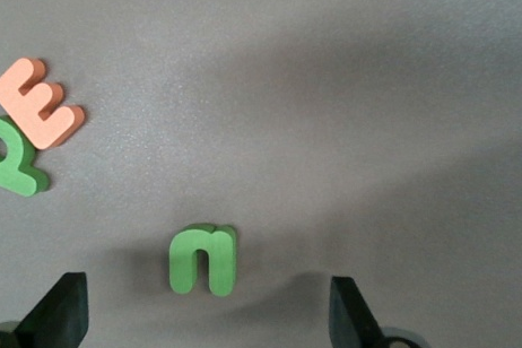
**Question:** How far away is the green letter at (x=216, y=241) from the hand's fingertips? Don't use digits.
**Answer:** Twenty-six millimetres.

